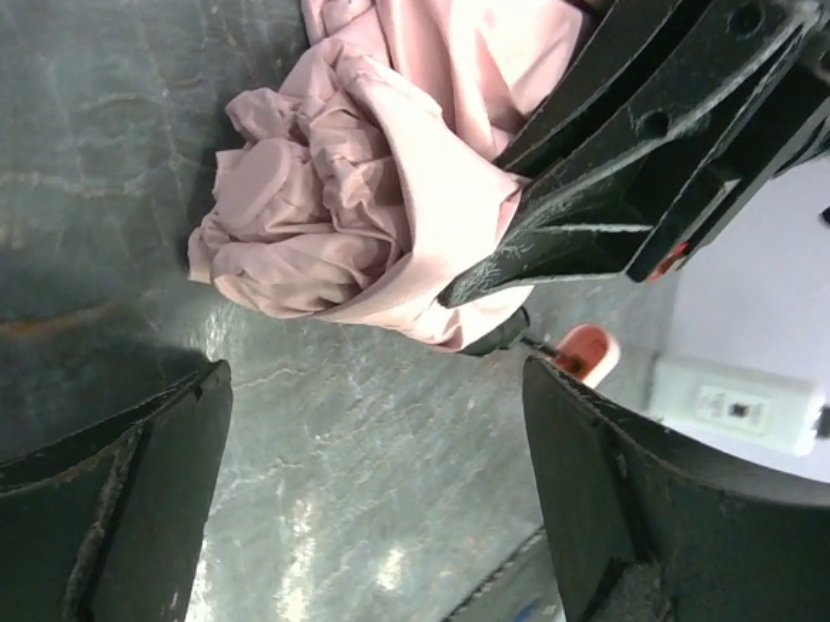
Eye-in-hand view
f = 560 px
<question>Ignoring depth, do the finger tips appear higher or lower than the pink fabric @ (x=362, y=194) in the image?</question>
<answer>Lower.</answer>
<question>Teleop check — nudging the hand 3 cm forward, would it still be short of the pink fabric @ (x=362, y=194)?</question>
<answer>Nope.</answer>
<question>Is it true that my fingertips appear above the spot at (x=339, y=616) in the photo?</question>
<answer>Yep.</answer>
